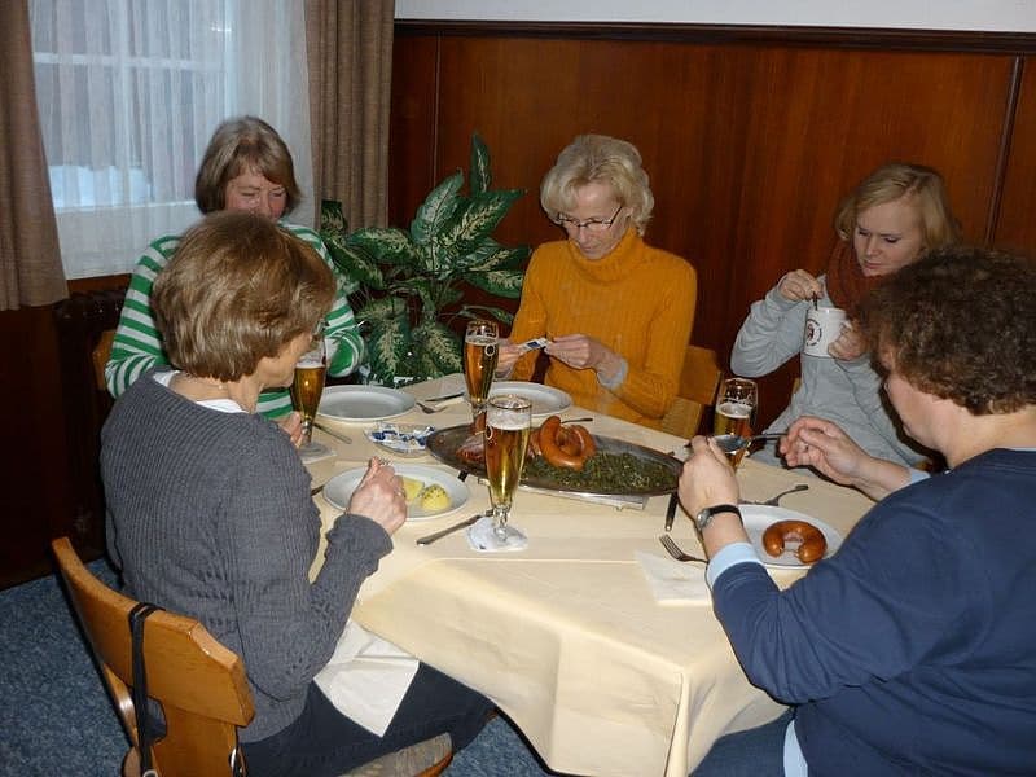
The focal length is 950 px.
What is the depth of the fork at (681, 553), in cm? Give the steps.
Opposite edges: (664, 533), (706, 563)
Actual size parallel to the image plane ≈ 8.7 cm
Size in the image = √((706 - 664)² + (563 - 533)²) = 52 px
Depth = focal length × actual size / size in the image = 950 × 8.7 / 52 = 158.9 cm
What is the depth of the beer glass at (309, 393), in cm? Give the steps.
Opposite edges: (321, 325), (322, 456)
Actual size parallel to the image plane ≈ 25.7 cm
Size in the image = √((322 - 321)² + (456 - 325)²) = 131 px
Depth = focal length × actual size / size in the image = 950 × 25.7 / 131 = 186.4 cm
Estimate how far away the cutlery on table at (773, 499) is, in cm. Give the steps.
Opposite edges: (746, 505), (808, 485)
Actual size parallel to the image plane ≈ 12.5 cm
Size in the image = √((808 - 746)² + (505 - 485)²) = 65 px
Depth = focal length × actual size / size in the image = 950 × 12.5 / 65 = 182.7 cm
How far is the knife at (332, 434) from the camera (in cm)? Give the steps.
Opposite edges: (313, 423), (351, 442)
Actual size parallel to the image plane ≈ 9.2 cm
Size in the image = √((351 - 313)² + (442 - 423)²) = 42 px
Depth = focal length × actual size / size in the image = 950 × 9.2 / 42 = 208.1 cm
